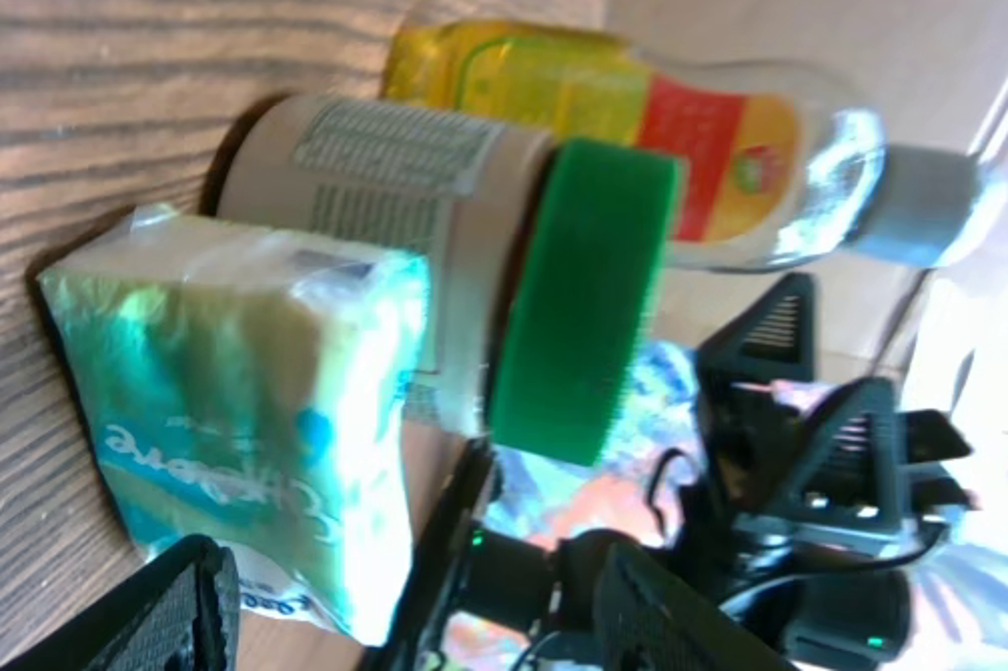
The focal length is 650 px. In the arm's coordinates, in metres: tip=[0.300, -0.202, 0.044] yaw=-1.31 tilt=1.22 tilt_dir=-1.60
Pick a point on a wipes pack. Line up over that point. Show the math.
Wipes pack: at (241, 327)
Going straight down, the gripper lands at: (274, 522)
Error right in the image ≈ 0.009 m (measured parallel to the ground, though from here the point appears left of the landing spot)
Error up in the image ≈ 0.032 m
Image right, in the arm's axes = (cos(yaw), sin(yaw)) = (cos(-1.31), sin(-1.31)) = (0.258, -0.966)
Image up, in the arm's axes = (-sin(yaw), cos(yaw)) = (0.966, 0.258)
Move = error right × image right + error up × image up = 0.009 × (0.258, -0.966) + 0.032 × (0.966, 0.258) = (0.033, 0.000) m
Target = tip + move = (0.300, -0.202) + (0.033, 0.000) = (0.333, -0.202) m
Distance to move = √(0.033² + 0.000²) = 0.033 m
Lined up before the move (within 0.02 m)? 0.033 ≥ 0.02, so no
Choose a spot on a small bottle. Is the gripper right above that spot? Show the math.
Small bottle: at (772, 127)
Going straight down, the gripper lands at: (274, 522)
Error right in the image ≈ 0.140 m
Error up in the image ≈ 0.020 m
Image right, in the arm's axes = (cos(yaw), sin(yaw)) = (cos(-1.31), sin(-1.31)) = (0.258, -0.966)
Image up, in the arm's axes = (-sin(yaw), cos(yaw)) = (0.966, 0.258)
Move = error right × image right + error up × image up = 0.140 × (0.258, -0.966) + 0.020 × (0.966, 0.258) = (0.055, -0.130) m
Target = tip + move = (0.300, -0.202) + (0.055, -0.130) = (0.355, -0.332) m
Distance to move = √(0.055² + (-0.130)²) = 0.141 m
Lined up (within 0.02 m)? 0.141 ≥ 0.02, so no
